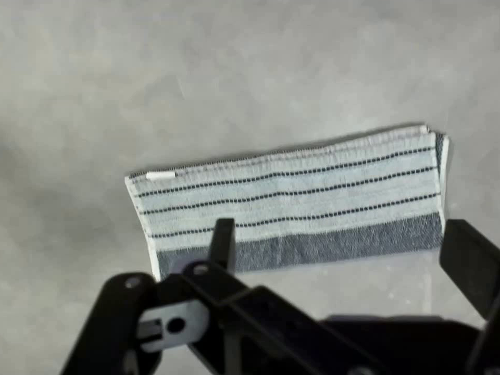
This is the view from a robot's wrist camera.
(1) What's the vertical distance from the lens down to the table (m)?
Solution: 0.487m
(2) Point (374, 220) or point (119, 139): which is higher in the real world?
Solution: point (374, 220)
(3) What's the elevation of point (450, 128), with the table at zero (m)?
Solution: 0.000m
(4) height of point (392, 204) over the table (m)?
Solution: 0.019m
